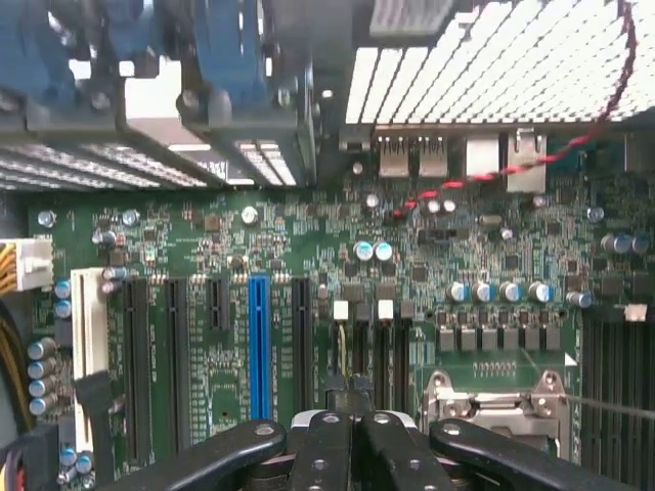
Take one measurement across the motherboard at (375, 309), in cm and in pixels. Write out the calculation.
True span ~ 30.0 cm
Edge pixels: (35, 320), (638, 301)
Span in the image = sqrt((638 - 35)**2 + (320 - 301)**2) = 603 px
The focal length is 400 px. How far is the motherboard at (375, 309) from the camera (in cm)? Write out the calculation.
Depth = focal length * true span / span in the image = 400 * 30.0 / 603 = 19.9 cm
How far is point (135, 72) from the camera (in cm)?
8.8
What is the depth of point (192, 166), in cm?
14.0
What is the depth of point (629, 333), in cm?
19.7
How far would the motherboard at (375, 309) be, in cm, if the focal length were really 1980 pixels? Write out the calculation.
Depth = focal length * true span / span in the image = 1980 * 30.0 / 603 = 98.5 cm
